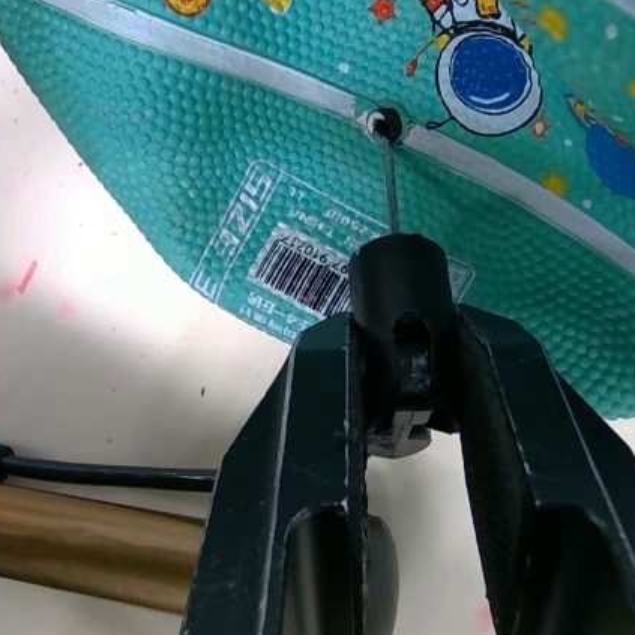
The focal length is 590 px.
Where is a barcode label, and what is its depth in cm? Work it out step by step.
Location: (294, 266)
Edge pixels: (294, 301), (322, 244)
Span in pixels = sqrt((322 - 294)^2 + (301 - 244)^2) = 64 px
Actual span ≈ 1.4 cm
Distance = focal length * actual span / span in pixels = 590 * 1.4 / 64 = 12.9 cm
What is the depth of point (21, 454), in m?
0.238
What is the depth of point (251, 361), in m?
0.216
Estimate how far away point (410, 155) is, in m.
0.124
